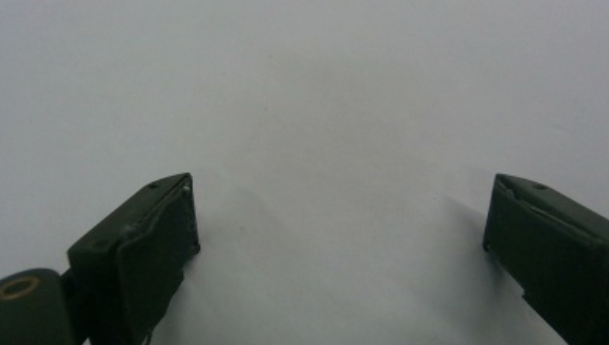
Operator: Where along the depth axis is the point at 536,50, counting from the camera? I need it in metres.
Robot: 0.139 m, roughly.
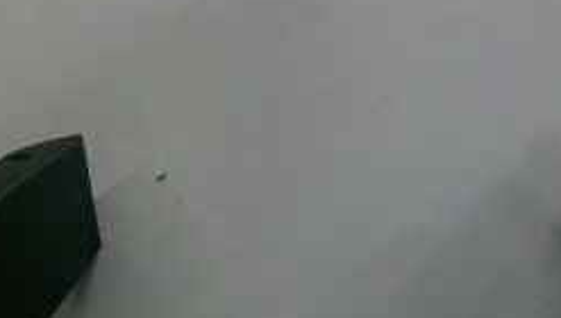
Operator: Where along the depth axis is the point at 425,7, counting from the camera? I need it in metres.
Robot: 0.119 m, roughly.
